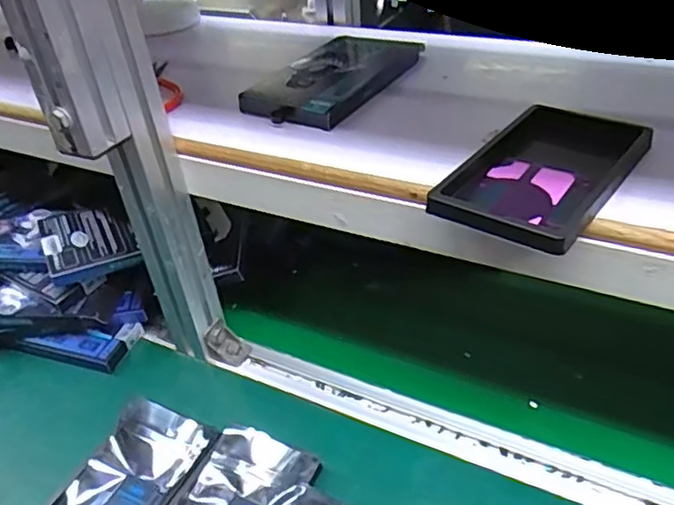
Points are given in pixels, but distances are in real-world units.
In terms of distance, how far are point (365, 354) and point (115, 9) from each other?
460mm

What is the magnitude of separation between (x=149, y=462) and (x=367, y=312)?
305 millimetres

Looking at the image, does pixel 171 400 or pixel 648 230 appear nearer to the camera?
pixel 648 230

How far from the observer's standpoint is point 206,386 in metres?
0.630

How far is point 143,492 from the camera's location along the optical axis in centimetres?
51.6

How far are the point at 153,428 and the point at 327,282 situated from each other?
0.275 meters

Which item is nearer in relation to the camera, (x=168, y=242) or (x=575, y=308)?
(x=168, y=242)

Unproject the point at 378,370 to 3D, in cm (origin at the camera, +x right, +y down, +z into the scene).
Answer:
(4.9, 14.0, 74.0)

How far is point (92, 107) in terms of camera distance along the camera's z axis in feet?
1.469

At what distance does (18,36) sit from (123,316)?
0.315 meters

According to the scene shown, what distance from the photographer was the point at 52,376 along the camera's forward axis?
639 millimetres

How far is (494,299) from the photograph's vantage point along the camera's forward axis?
28.23 inches

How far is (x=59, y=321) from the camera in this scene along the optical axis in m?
0.643

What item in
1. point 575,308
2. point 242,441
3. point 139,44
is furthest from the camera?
point 575,308

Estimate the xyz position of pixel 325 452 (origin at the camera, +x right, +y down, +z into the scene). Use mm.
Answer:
(-10, 176, 550)

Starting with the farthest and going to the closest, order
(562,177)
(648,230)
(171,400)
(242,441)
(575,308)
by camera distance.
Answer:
(575,308) → (171,400) → (242,441) → (562,177) → (648,230)

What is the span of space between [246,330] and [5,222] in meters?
0.300

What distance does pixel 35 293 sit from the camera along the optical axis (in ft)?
2.165

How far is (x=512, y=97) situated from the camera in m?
0.555

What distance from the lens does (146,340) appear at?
66.5 cm

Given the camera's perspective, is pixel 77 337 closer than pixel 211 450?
No

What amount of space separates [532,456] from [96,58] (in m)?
0.463

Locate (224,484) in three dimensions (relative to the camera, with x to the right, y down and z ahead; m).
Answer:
(-0.093, 0.192, 0.517)
